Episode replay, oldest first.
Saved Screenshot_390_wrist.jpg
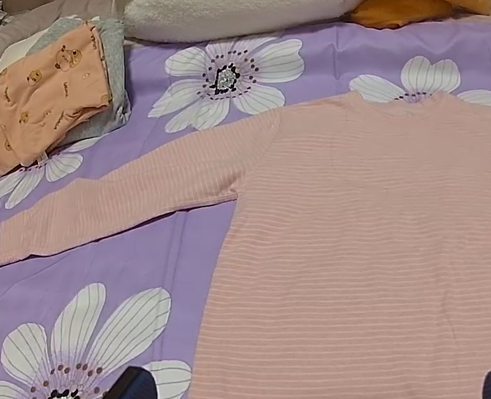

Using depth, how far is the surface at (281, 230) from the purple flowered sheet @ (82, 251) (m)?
0.225

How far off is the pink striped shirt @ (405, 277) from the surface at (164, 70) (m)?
0.515

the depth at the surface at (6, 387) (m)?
0.297

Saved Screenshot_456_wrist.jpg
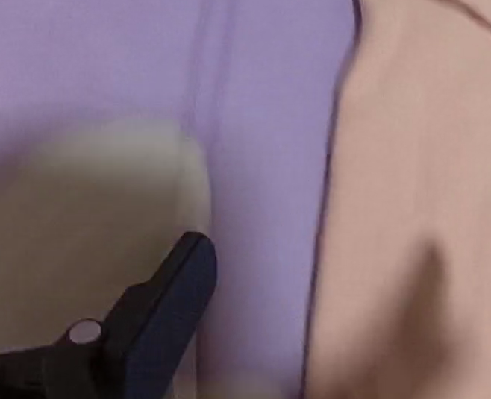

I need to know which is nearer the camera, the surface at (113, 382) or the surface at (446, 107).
surface at (113, 382)

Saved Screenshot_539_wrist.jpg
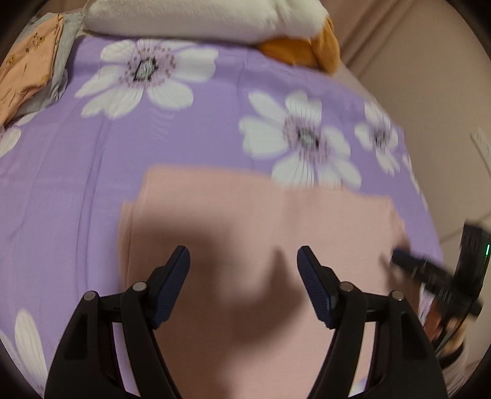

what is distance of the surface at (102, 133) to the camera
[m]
0.164

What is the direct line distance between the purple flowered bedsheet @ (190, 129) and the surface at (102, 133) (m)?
0.114

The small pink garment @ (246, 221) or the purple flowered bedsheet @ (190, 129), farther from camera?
purple flowered bedsheet

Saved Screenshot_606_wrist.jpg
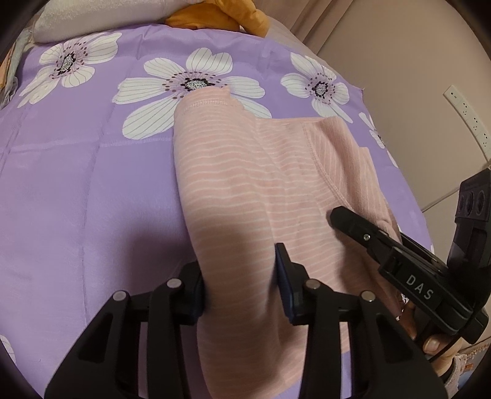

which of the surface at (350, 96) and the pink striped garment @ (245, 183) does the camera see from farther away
surface at (350, 96)

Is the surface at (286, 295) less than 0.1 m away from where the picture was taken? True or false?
True

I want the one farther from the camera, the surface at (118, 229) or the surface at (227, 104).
surface at (227, 104)

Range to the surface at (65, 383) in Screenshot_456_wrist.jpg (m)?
0.075

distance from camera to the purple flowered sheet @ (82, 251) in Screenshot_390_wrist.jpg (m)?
0.407

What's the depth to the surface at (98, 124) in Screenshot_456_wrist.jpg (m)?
0.139

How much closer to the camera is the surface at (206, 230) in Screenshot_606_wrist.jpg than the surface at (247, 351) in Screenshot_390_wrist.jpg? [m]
0.175

